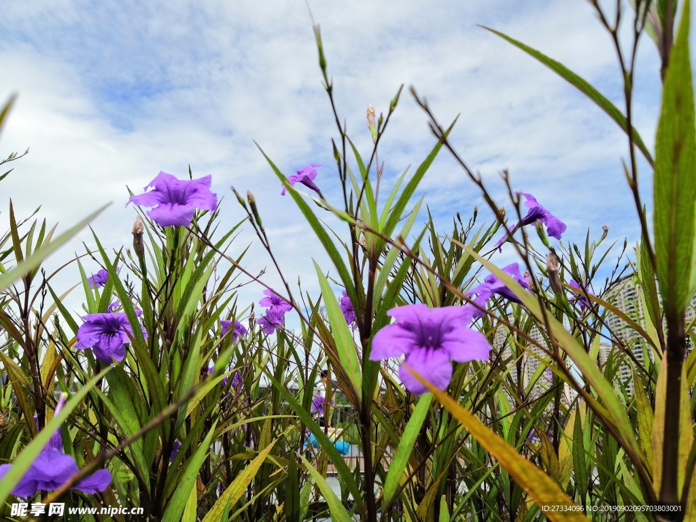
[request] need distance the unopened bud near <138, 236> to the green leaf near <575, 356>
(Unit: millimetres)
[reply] 238
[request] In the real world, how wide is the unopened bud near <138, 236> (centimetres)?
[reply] 0.5
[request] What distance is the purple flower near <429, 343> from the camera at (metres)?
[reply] 0.236
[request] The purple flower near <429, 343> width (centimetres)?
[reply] 4.8
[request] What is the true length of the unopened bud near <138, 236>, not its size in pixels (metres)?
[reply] 0.025
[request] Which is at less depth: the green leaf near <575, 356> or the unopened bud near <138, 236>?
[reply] green leaf
